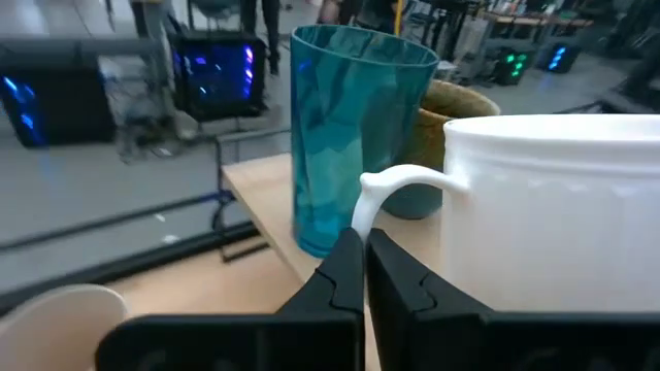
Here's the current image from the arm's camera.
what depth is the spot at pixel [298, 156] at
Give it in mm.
234 mm.
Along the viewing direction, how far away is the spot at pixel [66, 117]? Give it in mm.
2005 mm.
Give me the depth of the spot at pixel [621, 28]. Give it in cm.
331.5 cm.
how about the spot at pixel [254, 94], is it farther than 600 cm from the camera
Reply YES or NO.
NO.
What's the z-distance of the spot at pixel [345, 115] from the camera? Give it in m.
0.201 m.
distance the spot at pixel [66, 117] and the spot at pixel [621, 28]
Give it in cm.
484.4 cm.
